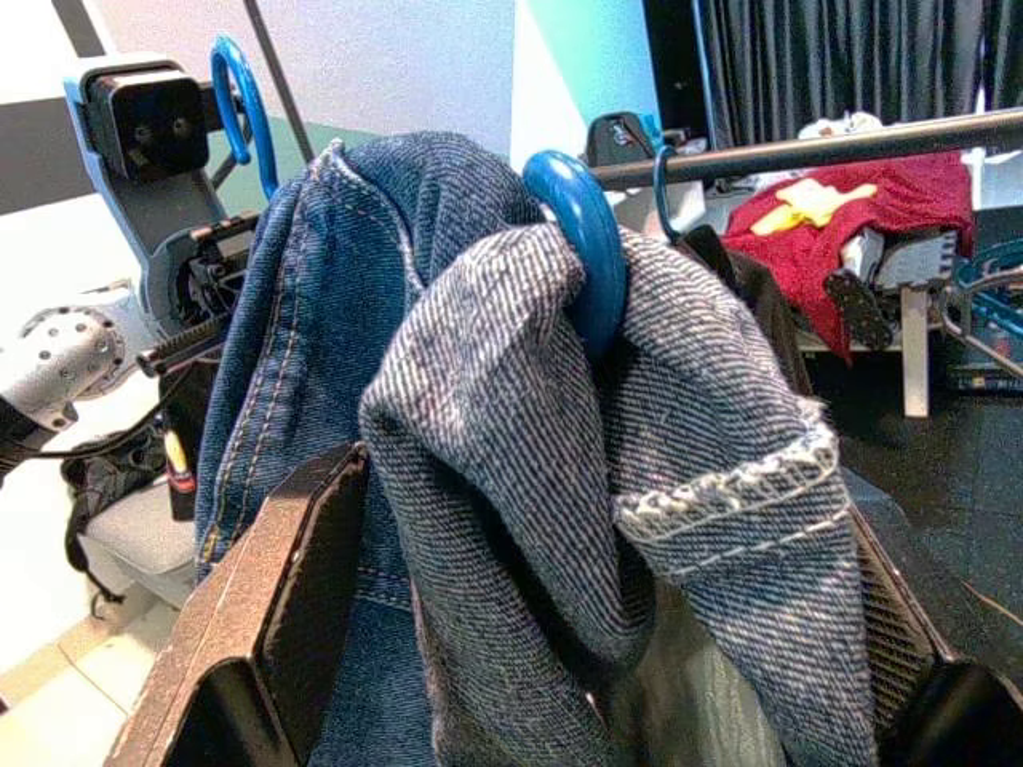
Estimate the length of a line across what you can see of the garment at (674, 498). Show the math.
True size: about 5.0 cm
Opposite edges: (402, 539), (838, 474)
Size in pixels = sqrt((838 - 402)^2 + (539 - 474)^2) = 441 px
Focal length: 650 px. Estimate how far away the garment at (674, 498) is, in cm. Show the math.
Depth = focal length * true size / size in pixels = 650 * 5.0 / 441 = 7.4 cm
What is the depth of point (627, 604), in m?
0.075
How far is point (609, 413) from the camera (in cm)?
7.7
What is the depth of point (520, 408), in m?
0.068
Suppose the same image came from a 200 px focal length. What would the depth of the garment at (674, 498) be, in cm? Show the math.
Depth = focal length * true size / size in pixels = 200 * 5.0 / 441 = 2.3 cm
